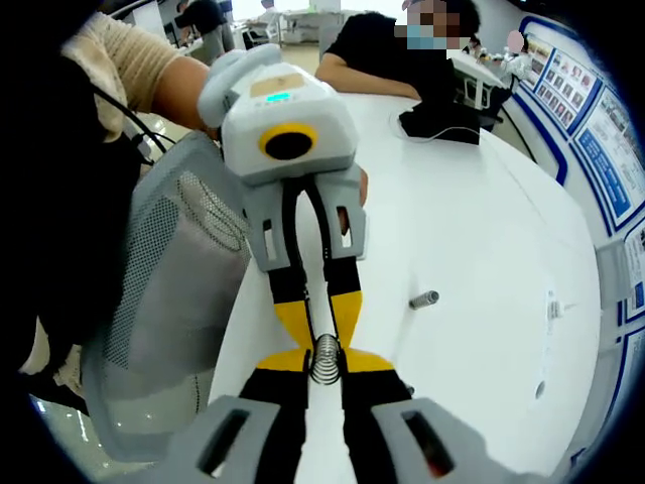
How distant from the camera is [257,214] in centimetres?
13.4

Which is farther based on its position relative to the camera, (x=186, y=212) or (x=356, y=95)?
(x=356, y=95)

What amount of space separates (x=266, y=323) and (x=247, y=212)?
0.526ft

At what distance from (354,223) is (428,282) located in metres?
0.191

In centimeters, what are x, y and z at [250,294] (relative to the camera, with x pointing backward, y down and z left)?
(-25.5, 5.8, 9.7)

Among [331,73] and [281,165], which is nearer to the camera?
[281,165]

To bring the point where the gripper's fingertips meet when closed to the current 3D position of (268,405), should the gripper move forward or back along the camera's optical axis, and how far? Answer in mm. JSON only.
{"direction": "back", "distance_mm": 74}

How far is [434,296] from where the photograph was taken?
20.4 centimetres

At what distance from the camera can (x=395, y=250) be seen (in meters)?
0.283

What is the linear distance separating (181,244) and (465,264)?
1.319 ft

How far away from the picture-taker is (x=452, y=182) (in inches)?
13.32

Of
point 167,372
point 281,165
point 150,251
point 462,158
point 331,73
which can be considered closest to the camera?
point 281,165

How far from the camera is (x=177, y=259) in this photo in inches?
8.54

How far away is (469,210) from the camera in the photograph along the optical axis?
12.40 inches

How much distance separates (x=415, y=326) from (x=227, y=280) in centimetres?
29.9

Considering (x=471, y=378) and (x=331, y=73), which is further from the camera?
(x=331, y=73)

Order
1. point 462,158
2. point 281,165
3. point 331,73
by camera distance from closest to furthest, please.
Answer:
point 281,165 < point 462,158 < point 331,73

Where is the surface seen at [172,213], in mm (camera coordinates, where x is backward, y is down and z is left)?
(-204, -44, 185)

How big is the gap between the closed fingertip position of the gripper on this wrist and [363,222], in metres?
0.082

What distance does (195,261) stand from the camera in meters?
0.251

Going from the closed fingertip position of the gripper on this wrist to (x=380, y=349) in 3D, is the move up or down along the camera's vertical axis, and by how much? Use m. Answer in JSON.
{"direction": "down", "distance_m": 0.061}

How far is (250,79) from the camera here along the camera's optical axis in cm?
7.7

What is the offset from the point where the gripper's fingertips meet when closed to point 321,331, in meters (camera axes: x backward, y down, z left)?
(-0.116, 0.036, 0.009)

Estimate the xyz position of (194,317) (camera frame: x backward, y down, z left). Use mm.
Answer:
(-244, 94, 185)

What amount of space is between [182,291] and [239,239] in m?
0.164

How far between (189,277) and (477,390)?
1.452ft

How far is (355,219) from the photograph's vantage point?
0.134 meters
